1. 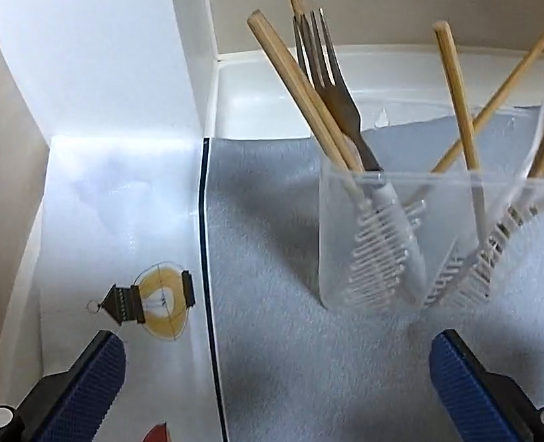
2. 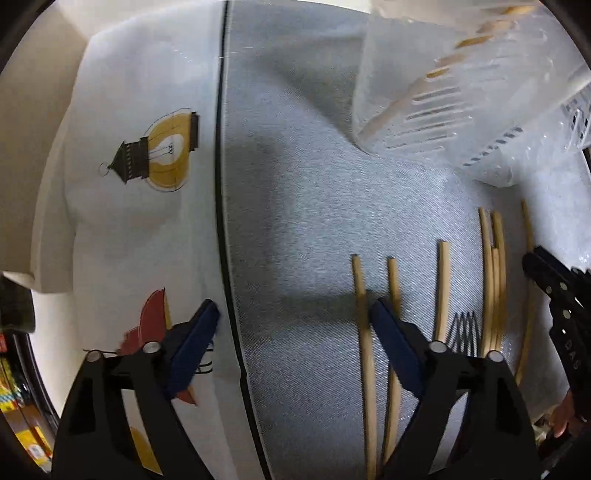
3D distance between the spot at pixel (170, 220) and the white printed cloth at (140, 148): 0.06 meters
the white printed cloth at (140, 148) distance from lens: 0.12 meters
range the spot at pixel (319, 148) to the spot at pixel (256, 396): 0.15 meters
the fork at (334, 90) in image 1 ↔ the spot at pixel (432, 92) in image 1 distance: 0.33 meters
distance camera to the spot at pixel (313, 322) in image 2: 0.11 meters
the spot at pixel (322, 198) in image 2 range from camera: 0.12 meters
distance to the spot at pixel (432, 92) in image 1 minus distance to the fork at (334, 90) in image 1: 0.27 meters
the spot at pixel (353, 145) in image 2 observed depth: 0.13 meters
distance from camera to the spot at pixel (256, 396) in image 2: 0.11 meters
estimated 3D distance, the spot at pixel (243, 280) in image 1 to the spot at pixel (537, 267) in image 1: 0.25 meters
